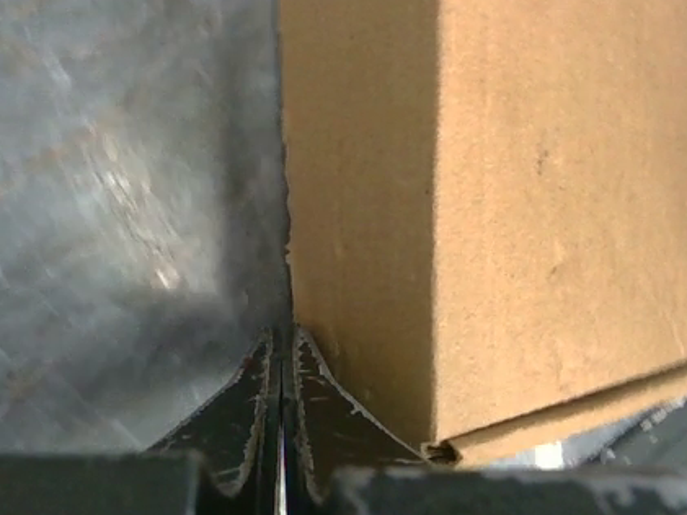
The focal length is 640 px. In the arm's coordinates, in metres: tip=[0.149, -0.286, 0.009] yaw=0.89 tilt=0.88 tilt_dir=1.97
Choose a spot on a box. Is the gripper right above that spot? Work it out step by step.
Box: at (511, 46)
Where the gripper would land: (280, 347)
Offset right in the image ≈ 0.018 m
Offset up in the image ≈ 0.061 m
Image right, in the arm's axes = (cos(yaw), sin(yaw)) = (cos(0.89), sin(0.89)) = (0.629, 0.777)
Image up, in the arm's axes = (-sin(yaw), cos(yaw)) = (-0.777, 0.629)
Move = offset right × image right + offset up × image up = 0.018 × (0.629, 0.777) + 0.061 × (-0.777, 0.629) = (-0.036, 0.052) m
Goal = tip + move = (0.149, -0.286) + (-0.036, 0.052) = (0.113, -0.234) m
Distance to move = √((-0.036)² + 0.052²) = 0.063 m
Lined up (within 0.02 m)? 0.063 ≥ 0.02, so no
